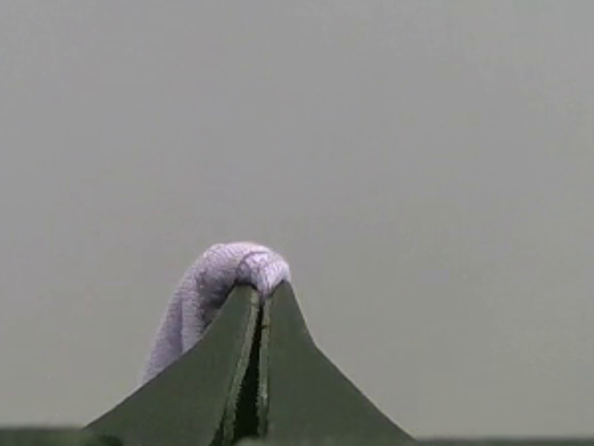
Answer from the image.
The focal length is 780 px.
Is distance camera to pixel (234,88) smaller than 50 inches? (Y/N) Y
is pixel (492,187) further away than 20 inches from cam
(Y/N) Y
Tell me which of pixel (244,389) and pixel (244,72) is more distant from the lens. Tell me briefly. From the camera's viewpoint, the farther of pixel (244,389) and pixel (244,72) is pixel (244,72).
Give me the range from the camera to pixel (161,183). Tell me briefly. Pixel (161,183) has a depth from the camera of 23.5 inches.
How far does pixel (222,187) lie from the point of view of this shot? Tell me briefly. From the lens, pixel (222,187) is about 24.0 inches away.
